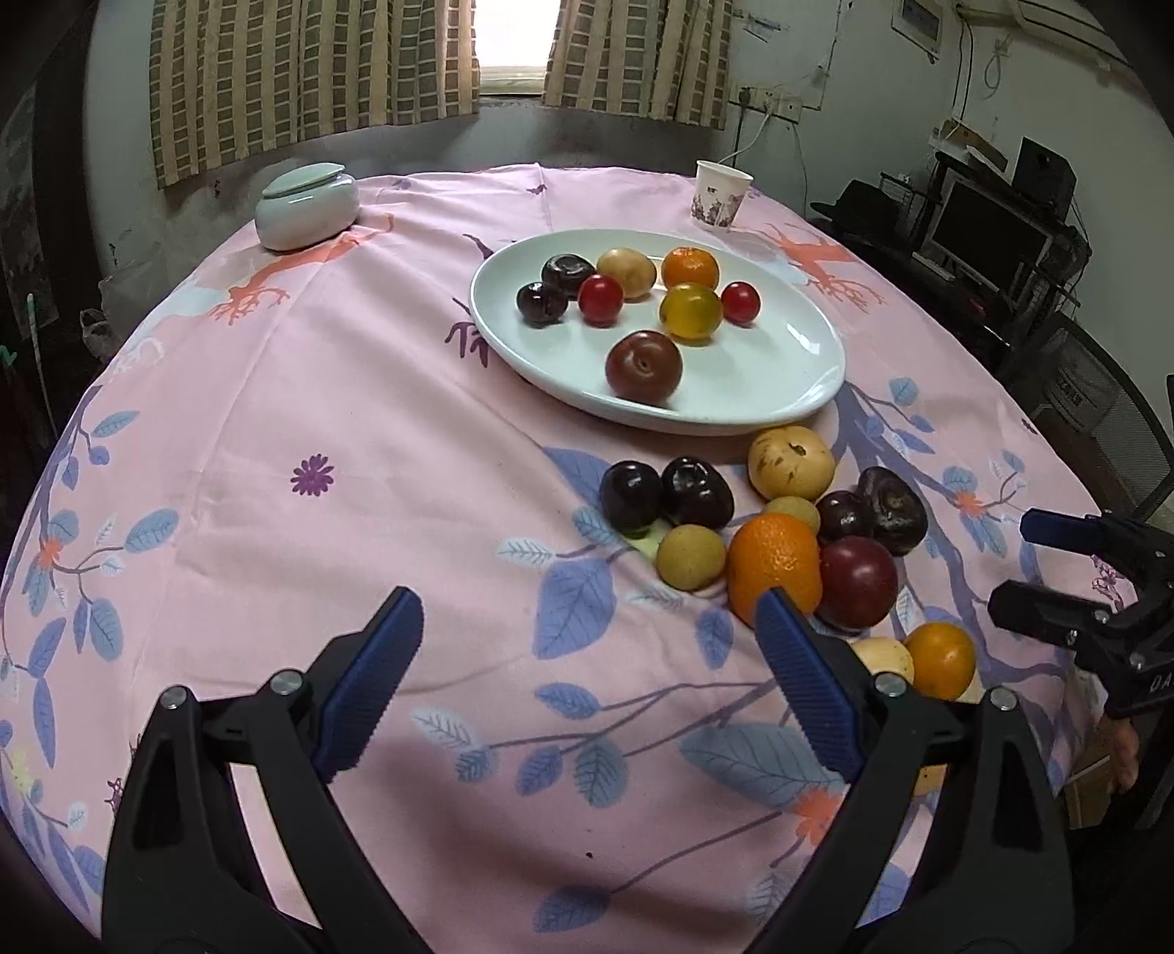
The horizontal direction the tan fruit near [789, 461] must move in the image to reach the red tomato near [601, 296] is left.
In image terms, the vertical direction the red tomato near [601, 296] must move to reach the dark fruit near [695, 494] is down.
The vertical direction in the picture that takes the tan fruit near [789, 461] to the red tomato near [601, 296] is up.
